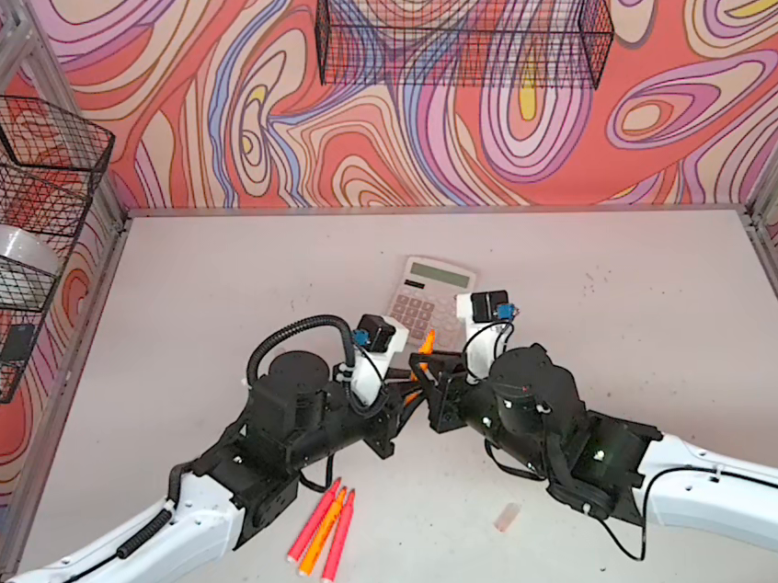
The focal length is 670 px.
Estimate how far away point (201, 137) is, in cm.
115.7
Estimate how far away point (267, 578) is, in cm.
82.5
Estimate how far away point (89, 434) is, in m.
0.960
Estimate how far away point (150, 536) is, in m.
0.508
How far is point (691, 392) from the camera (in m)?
1.007
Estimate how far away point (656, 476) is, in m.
0.524
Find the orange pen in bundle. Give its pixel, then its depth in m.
(332, 511), 0.869 m
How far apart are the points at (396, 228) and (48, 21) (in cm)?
64.0
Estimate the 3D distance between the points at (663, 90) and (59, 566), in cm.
105.3
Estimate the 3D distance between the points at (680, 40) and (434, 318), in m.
0.575
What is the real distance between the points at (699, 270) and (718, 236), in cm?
11.0
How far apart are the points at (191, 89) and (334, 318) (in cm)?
65.8
